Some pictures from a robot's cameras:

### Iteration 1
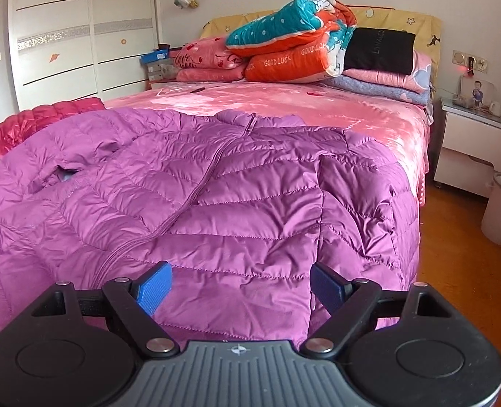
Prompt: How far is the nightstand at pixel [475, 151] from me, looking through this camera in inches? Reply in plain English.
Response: Roughly 36.0 in.

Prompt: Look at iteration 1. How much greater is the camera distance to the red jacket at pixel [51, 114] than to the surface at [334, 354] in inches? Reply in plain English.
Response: 17.1 in farther.


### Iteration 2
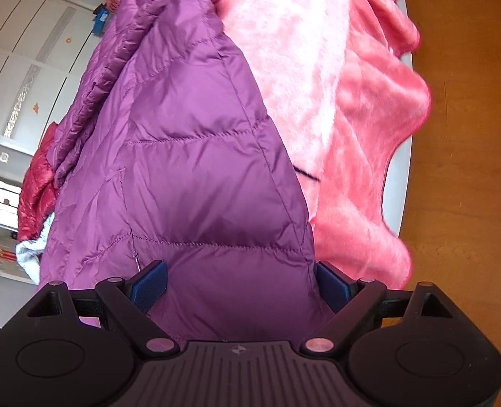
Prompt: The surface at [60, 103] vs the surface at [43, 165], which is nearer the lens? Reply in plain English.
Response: The surface at [43, 165] is closest.

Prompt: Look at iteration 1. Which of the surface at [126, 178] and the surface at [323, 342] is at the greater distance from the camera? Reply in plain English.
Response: The surface at [126, 178] is deeper.

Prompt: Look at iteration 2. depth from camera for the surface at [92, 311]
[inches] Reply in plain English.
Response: Depth: 3.0 in.

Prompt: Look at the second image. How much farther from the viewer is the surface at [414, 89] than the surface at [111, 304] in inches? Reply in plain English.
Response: 5.1 in, approximately.

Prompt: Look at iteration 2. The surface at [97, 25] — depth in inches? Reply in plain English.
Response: Estimated at 72.7 in.

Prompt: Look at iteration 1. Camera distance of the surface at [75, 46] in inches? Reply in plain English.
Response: Around 66.6 in.

